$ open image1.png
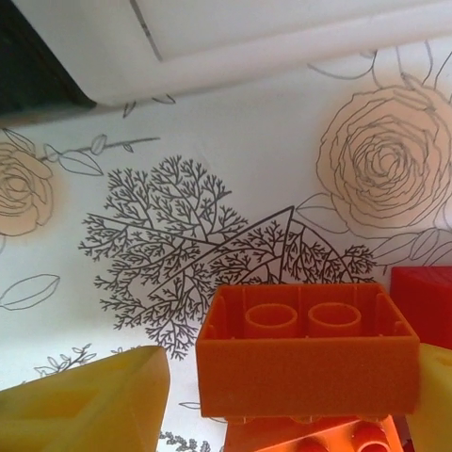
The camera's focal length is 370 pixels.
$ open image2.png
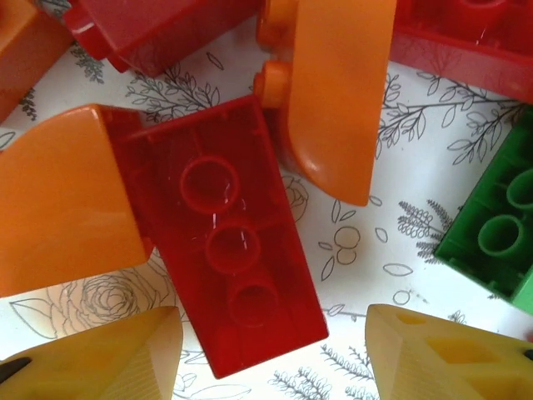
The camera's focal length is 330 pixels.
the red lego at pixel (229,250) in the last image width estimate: 1.2 in.
